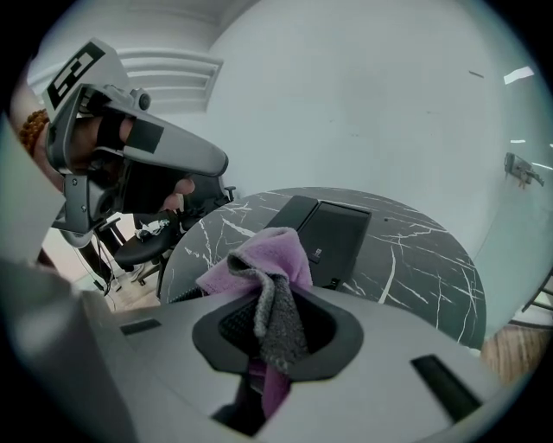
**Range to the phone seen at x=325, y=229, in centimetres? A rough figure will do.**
The depth is 15 centimetres.

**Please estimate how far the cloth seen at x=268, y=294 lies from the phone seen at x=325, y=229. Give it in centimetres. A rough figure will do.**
I'd say 10 centimetres.

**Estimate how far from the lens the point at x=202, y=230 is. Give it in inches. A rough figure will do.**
13 inches or so.

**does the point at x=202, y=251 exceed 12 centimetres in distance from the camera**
yes

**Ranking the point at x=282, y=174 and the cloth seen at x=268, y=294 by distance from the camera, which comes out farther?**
Farther: the point at x=282, y=174

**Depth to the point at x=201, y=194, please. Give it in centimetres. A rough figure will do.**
The camera is 127 centimetres from the point at x=201, y=194.

